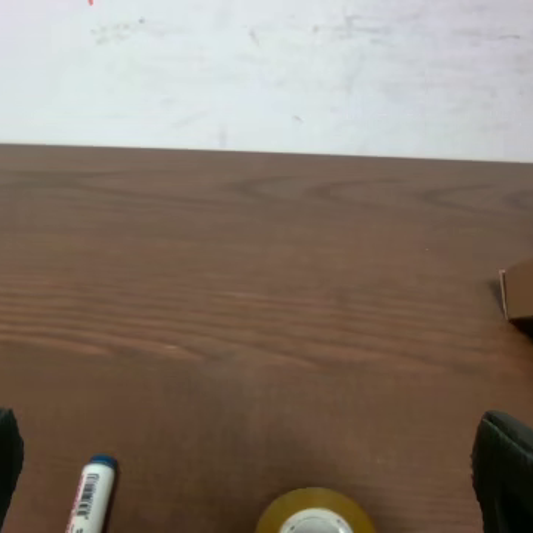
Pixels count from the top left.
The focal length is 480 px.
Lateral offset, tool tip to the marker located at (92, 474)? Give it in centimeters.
Close to 7.0 cm to the left.

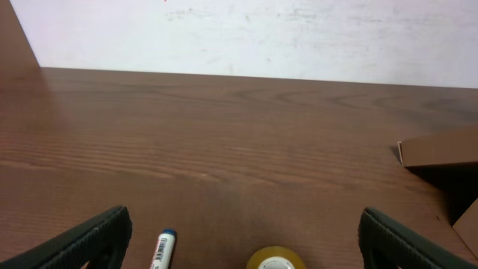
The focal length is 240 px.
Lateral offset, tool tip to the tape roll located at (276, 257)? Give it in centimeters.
Close to 3.2 cm to the right.

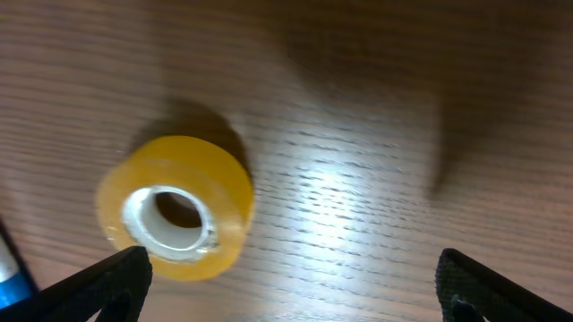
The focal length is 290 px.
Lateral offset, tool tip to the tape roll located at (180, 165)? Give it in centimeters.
Close to 3.3 cm to the left.

